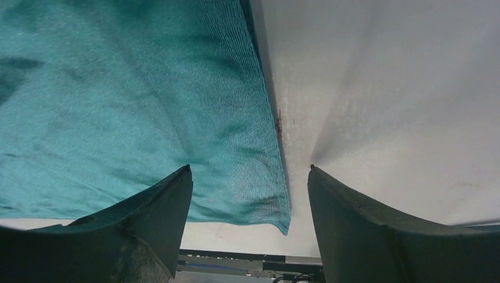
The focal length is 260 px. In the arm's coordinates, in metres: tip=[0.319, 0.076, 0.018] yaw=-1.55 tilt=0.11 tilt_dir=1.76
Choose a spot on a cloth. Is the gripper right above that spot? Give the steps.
Cloth: at (134, 99)
Going straight down, the gripper lands at: (250, 161)
Offset right in the image ≈ -0.054 m
Offset up in the image ≈ 0.046 m
Image right, in the arm's axes = (cos(yaw), sin(yaw)) = (cos(-1.55), sin(-1.55)) = (0.021, -1.000)
Image up, in the arm's axes = (-sin(yaw), cos(yaw)) = (1.000, 0.021)
Move = offset right × image right + offset up × image up = -0.054 × (0.021, -1.000) + 0.046 × (1.000, 0.021) = (0.045, 0.055) m
Target = tip + move = (0.319, 0.076) + (0.045, 0.055) = (0.364, 0.131) m
Distance to move = √(0.045² + 0.055²) = 0.071 m
Lined up (within 0.02 m)? 0.071 ≥ 0.02, so no
